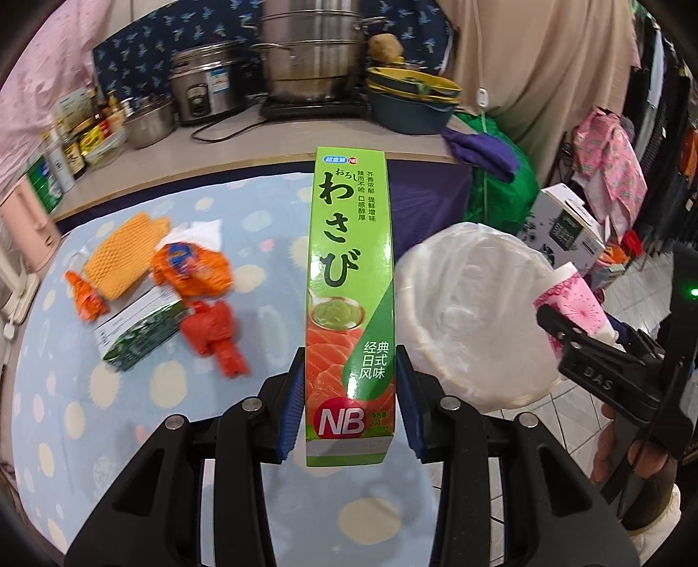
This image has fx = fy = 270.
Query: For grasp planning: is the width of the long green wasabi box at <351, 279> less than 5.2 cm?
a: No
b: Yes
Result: b
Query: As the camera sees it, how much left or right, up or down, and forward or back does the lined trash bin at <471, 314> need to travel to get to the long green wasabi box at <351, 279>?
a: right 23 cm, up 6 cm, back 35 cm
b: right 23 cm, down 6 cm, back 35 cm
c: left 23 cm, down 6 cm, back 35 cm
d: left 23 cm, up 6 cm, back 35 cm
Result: d
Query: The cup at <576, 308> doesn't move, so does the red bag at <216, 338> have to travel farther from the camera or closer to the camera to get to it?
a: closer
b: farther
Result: a
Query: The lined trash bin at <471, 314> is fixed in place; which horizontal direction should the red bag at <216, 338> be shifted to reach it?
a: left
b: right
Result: b
